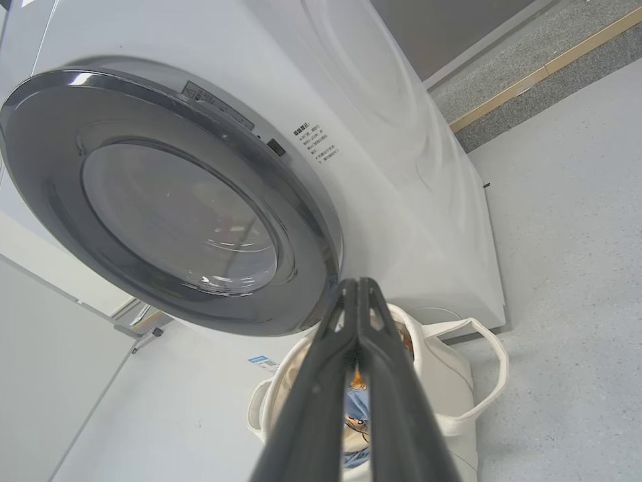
1. In three-dimensional space, how far apart are the surface at (132, 134) and the surface at (451, 61)?
Approximately 108.4 centimeters.
2. What's the distance to the surface at (241, 207) from the camera position?
Somewhere near 50.7 centimeters.
3. I want to know how far the surface at (132, 134) is from the camera.
I'd say 40.2 centimeters.
4. Give the range difference of the surface at (451, 61) relative to the surface at (591, 310).
I'd say 63.3 centimeters.
5. closer to camera: the surface at (66, 50) or the surface at (457, 117)?
The surface at (66, 50) is nearer the lens.
